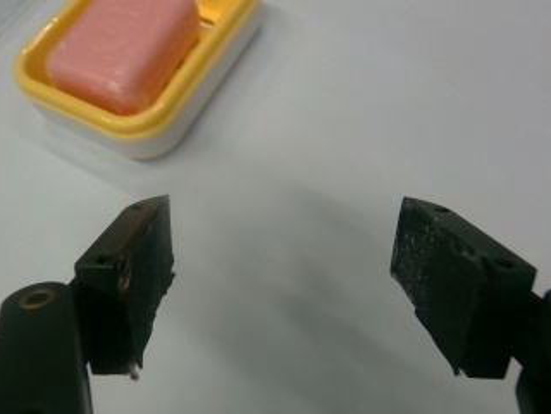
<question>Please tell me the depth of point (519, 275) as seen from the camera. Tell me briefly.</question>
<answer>0.068 meters.</answer>
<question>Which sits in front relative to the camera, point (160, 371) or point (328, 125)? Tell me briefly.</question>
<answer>It looks like point (160, 371) is nearer.</answer>
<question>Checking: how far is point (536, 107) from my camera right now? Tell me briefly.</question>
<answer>Estimated at 0.218 meters.</answer>
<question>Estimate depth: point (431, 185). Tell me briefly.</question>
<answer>The depth is 0.199 meters.</answer>
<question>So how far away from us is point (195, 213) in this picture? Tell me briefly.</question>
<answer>Estimated at 0.190 meters.</answer>
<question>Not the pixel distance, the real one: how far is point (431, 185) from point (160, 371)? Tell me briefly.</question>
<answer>Roughly 0.159 meters in a straight line.</answer>
